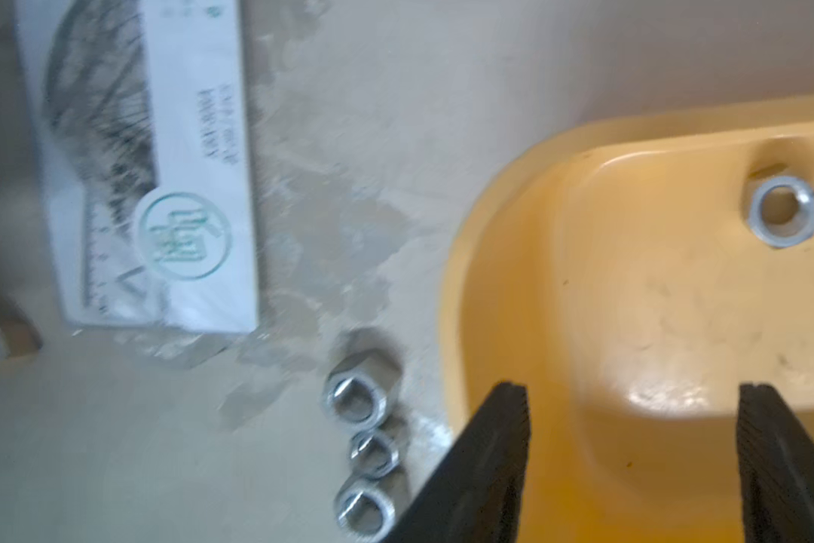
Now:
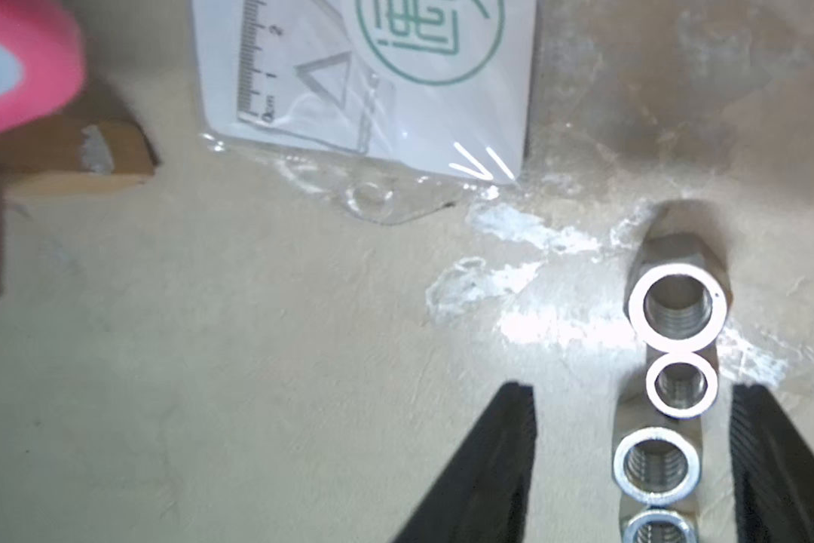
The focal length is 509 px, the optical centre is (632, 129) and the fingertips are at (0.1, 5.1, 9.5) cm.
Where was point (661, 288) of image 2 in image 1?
[352, 389]
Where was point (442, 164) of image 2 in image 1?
[208, 326]
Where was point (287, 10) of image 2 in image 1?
[109, 245]
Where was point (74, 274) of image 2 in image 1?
out of view
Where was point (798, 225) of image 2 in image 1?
[437, 335]
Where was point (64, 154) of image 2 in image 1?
out of view
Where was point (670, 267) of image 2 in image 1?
[346, 375]
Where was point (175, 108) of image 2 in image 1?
[48, 310]
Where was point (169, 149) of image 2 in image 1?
[47, 336]
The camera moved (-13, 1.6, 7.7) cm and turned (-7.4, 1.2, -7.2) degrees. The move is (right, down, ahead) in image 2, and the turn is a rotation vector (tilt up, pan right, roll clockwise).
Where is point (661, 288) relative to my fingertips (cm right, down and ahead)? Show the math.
Same point in image 1: (352, 389)
Lens distortion: small
With the camera's turn undone = (352, 389) rotated by (7.4, -1.2, 7.2) degrees = (327, 278)
Shift in x = 327 - 661 = -334 px
Pixels from centre = 327 - 632 = -305 px
Depth = (focal length * move right - pixels from centre * move ahead) / shift = (509 * (-13) - (-305) * 7.7) / (-334) = (-6617 - (-2348.5)) / (-334) = -4268.5 / (-334) = 12.8 cm
Right of the camera: about 0.7 cm
Down from the camera: about 3.7 cm
From the fingertips = (right, down, depth) - fingertips = (0.7, 3.7, 12.8) - (0.1, 5.1, 9.5) = (0.6, -1.4, 3.3) cm
If I closed now, would that point be between the fingertips? no
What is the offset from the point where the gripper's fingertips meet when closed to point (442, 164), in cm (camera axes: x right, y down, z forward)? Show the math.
Same point in image 1: (208, 326)
Lens distortion: small
With the camera's turn undone = (208, 326) rotated by (7.4, -1.2, 7.2) degrees = (187, 203)
Shift in x = 187 - 442 = -255 px
Pixels from centre = 187 - 632 = -445 px
Depth = (focal length * move right - pixels from centre * move ahead) / shift = (509 * (-13) - (-445) * 7.7) / (-255) = (-6617 - (-3426.5)) / (-255) = -3190.5 / (-255) = 12.5 cm
Right of the camera = (x - centre x) * depth / focal length = (442 - 632) * 12.5 / 509 = -4.7 cm
Down from the camera = (y - centre y) * depth / focal length = (164 - 129) * 12.5 / 509 = 0.9 cm
From the fingertips = (right, down, depth) - fingertips = (-4.7, 0.9, 12.5) - (0.1, 5.1, 9.5) = (-4.8, -4.2, 3.0) cm
If I closed now, would that point be between the fingertips? no
